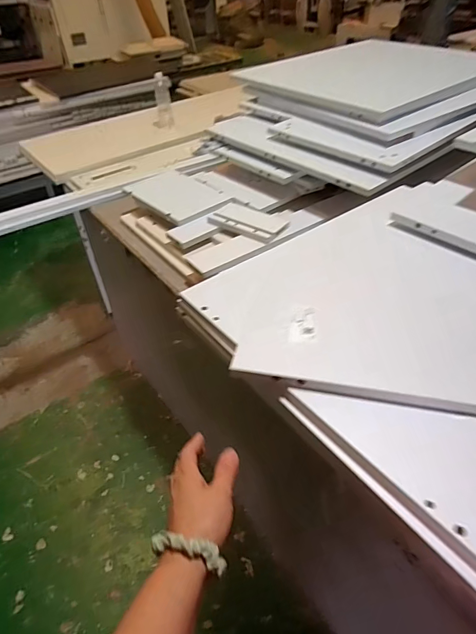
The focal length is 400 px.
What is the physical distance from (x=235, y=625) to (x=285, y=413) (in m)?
0.926

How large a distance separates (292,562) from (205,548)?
970 mm

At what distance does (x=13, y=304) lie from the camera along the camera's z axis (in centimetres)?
216.0

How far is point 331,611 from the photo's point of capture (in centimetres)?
106.9

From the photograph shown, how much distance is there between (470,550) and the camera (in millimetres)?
372

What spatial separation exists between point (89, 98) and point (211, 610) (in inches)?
106.82

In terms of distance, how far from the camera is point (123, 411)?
62.88 inches

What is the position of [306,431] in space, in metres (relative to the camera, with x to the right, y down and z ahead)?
(0.086, 0.143, 0.502)

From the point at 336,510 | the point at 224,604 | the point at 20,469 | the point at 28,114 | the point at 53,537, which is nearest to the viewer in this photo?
the point at 336,510

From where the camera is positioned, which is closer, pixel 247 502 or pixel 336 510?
pixel 336 510

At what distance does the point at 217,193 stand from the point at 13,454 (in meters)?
1.209

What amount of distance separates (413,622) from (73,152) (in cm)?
172.1

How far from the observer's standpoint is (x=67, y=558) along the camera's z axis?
125.1 cm

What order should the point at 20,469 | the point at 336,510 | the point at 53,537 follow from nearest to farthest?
the point at 336,510 → the point at 53,537 → the point at 20,469

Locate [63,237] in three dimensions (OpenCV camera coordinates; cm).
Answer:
(-108.0, -49.2, 248.1)

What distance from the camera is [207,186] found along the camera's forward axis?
1.186 meters

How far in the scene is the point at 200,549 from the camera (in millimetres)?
345

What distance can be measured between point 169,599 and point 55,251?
96.71 inches

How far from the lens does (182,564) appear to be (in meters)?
0.340

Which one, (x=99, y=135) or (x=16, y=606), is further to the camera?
(x=99, y=135)

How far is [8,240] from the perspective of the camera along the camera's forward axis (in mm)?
2358

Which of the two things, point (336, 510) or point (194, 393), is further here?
point (194, 393)

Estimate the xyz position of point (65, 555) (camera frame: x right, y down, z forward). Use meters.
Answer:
(-0.542, 0.749, 1.261)
